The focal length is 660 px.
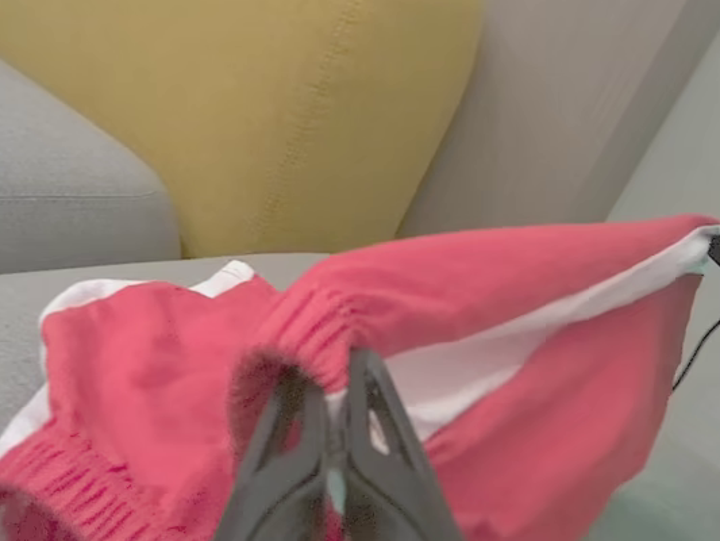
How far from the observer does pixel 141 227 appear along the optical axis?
635mm

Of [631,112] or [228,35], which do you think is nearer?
[228,35]

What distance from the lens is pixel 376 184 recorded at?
80.2 cm

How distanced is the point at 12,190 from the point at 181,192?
0.784 feet

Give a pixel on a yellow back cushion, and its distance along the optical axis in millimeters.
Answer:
(166,6), 733 millimeters

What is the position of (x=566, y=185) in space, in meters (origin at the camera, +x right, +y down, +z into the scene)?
(0.259, -0.105, 0.853)

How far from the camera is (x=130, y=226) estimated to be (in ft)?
2.027

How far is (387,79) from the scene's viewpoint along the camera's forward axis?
71.2 centimetres

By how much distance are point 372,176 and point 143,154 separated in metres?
0.264

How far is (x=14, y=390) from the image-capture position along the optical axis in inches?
9.46

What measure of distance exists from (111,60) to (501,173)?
0.507 metres

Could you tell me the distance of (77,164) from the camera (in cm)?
58.1

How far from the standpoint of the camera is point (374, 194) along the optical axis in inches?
32.01

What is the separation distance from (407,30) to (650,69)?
31.0 cm

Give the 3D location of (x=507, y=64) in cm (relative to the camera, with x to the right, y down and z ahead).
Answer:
(18.9, -26.5, 88.2)

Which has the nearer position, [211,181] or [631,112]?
[211,181]

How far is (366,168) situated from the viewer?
0.768m

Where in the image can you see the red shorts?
(141, 384)
